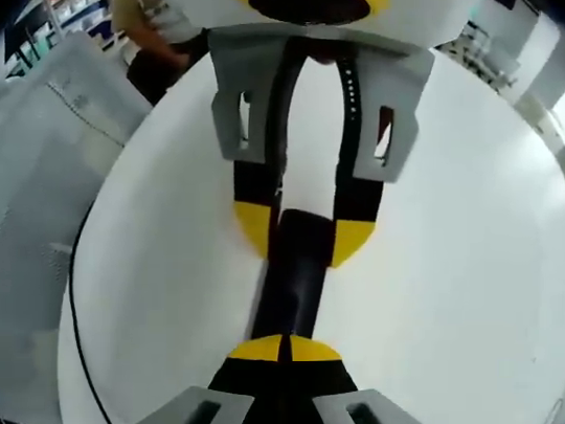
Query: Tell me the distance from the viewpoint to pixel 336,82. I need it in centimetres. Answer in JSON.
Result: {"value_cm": 23}
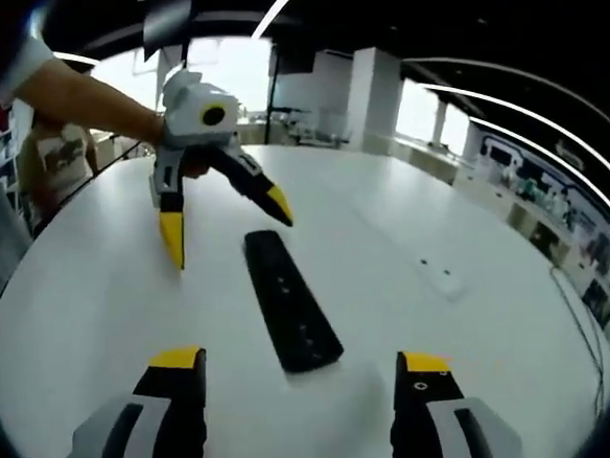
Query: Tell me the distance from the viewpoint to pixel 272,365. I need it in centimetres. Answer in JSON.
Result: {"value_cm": 13}
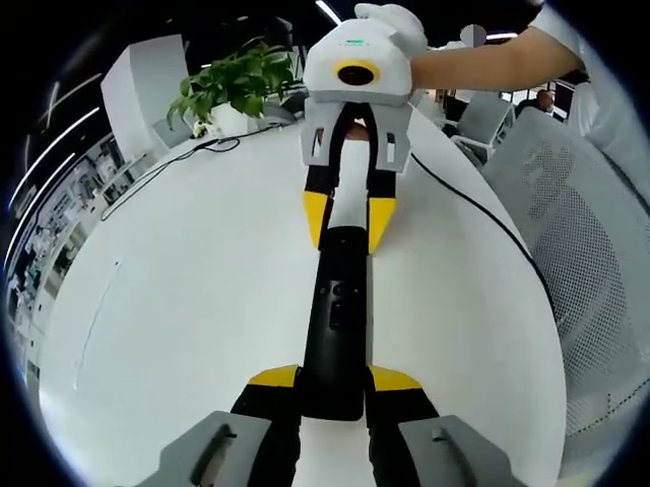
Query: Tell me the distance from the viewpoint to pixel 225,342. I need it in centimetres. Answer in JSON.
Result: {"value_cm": 14}
